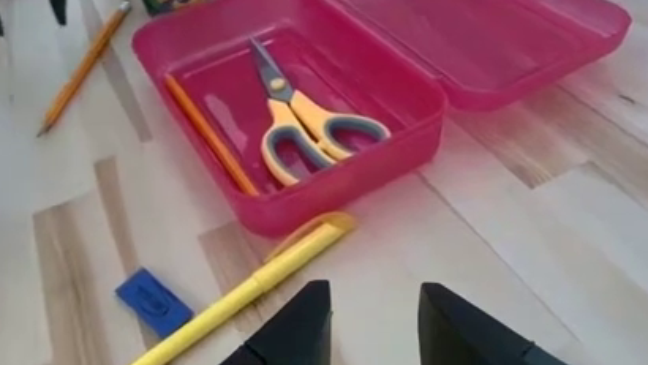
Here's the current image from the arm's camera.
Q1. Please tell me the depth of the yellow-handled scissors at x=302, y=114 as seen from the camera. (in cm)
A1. 33.7

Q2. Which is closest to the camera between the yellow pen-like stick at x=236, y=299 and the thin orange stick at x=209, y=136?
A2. yellow pen-like stick

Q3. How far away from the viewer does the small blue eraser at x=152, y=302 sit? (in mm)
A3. 257

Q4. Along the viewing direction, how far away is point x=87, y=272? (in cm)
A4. 28.5

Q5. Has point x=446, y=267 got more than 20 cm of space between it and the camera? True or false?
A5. True

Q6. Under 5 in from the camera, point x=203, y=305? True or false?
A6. False

